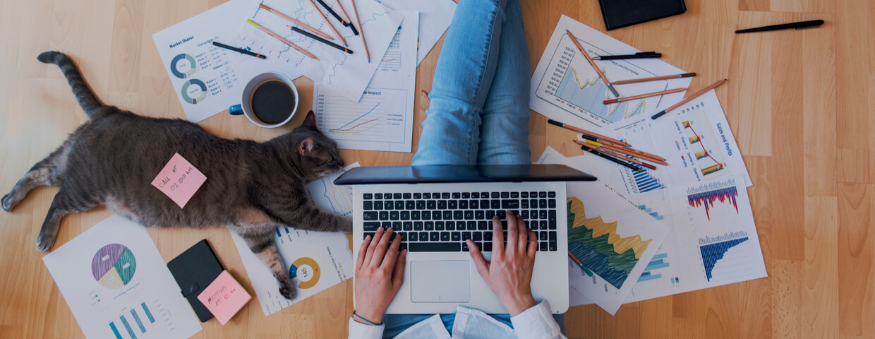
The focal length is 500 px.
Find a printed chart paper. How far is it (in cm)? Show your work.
Location: (586, 87)
Opposite edges: (535, 73), (689, 85)
Span in the image = √((689 − 535)² + (85 − 73)²) = 154 px
Physical span ≈ 29.9 cm
Distance from the camera = focal length × physical span ÷ span in the image = 500 × 29.9 ÷ 154 = 97.1 cm
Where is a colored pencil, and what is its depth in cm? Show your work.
Location: (653, 79)
Opposite edges: (611, 83), (695, 73)
Span in the image = √((695 − 611)² + (83 − 73)²) = 85 px
Physical span ≈ 16.2 cm
Distance from the camera = focal length × physical span ÷ span in the image = 500 × 16.2 ÷ 85 = 95.3 cm
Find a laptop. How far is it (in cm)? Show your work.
Location: (460, 219)
Opposite edges: (353, 219), (567, 236)
Span in the image = √((567 − 353)² + (236 − 219)²) = 215 px
Physical span ≈ 33.6 cm
Distance from the camera = focal length × physical span ÷ span in the image = 500 × 33.6 ÷ 215 = 78.1 cm
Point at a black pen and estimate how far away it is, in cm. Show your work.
Location: (784, 26)
Opposite edges: (735, 32), (823, 22)
Span in the image = √((823 − 735)² + (32 − 22)²) = 89 px
Physical span ≈ 16.8 cm
Distance from the camera = focal length × physical span ÷ span in the image = 500 × 16.8 ÷ 89 = 94.4 cm
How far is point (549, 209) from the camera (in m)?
0.78
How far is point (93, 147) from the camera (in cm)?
91.4
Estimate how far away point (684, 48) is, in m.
0.97
